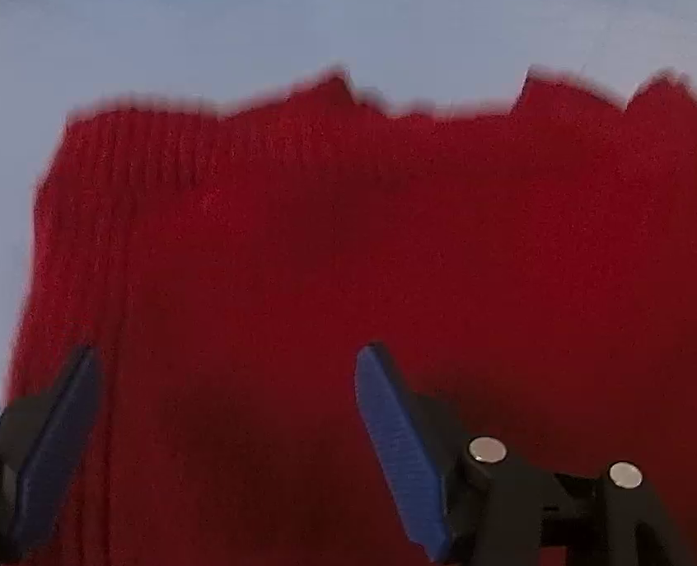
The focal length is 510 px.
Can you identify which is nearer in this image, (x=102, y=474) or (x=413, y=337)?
(x=102, y=474)

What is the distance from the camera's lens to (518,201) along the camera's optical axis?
0.675 feet

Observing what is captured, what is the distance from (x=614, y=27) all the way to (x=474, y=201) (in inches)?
14.71

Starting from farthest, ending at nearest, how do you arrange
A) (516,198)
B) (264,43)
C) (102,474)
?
1. (264,43)
2. (516,198)
3. (102,474)

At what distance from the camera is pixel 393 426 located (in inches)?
3.91

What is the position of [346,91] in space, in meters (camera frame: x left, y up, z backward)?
(-0.002, 0.105, -0.267)

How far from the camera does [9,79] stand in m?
0.28

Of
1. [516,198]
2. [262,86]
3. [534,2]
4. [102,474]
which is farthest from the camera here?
[534,2]

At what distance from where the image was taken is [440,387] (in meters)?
0.16

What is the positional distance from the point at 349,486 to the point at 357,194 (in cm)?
10.8

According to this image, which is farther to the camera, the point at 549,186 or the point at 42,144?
the point at 42,144

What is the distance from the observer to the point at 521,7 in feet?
1.34

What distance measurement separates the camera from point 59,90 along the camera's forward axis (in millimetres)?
279

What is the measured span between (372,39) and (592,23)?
25.1 centimetres

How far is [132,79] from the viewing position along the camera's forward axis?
11.35 inches

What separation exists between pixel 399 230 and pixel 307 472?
93 millimetres

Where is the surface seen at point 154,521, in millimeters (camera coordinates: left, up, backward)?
(52, -72, -129)

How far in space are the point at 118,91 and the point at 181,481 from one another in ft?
0.83

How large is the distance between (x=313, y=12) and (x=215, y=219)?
0.26m

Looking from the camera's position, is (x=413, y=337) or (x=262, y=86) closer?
(x=413, y=337)

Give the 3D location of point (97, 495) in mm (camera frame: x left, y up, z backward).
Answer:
(69, -66, -127)

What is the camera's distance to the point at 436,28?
35.8 cm

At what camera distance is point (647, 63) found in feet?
1.24
